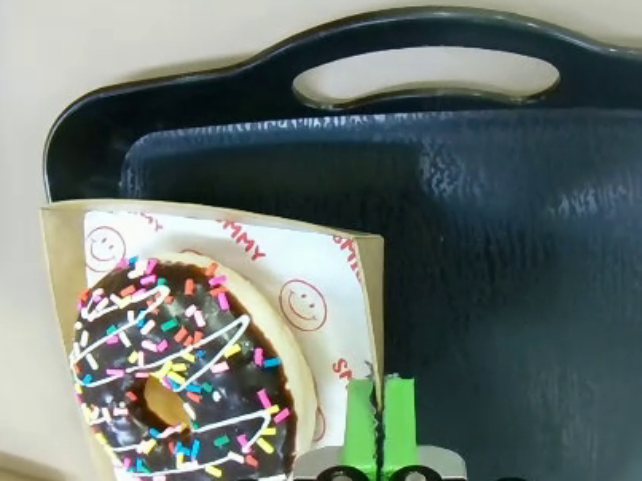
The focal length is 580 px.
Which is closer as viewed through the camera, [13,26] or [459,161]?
[459,161]

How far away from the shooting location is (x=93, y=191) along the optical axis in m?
0.219

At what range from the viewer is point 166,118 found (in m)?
0.205

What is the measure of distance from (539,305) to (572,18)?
102 mm

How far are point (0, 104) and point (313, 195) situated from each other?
152mm

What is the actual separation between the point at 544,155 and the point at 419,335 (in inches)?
3.19

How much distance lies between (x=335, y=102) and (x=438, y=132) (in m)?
0.037

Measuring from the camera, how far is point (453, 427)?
0.222 m

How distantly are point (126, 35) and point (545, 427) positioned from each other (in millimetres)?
226

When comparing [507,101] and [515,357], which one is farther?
[515,357]

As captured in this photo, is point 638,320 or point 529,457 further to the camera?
point 529,457

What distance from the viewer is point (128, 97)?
7.51 inches

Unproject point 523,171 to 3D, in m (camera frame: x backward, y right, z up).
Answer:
(-0.186, 0.068, 0.024)

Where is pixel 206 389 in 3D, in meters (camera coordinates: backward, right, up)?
(-0.159, -0.033, -0.042)

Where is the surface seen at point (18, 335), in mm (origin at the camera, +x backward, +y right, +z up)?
(-271, -158, -48)

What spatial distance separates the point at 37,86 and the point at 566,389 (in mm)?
250

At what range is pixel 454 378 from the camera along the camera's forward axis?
21.6 cm

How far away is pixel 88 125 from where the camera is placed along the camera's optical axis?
0.659 feet

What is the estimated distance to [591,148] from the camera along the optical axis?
17.8 centimetres

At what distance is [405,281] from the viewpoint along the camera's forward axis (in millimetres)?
208

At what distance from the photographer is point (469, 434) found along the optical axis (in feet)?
0.728
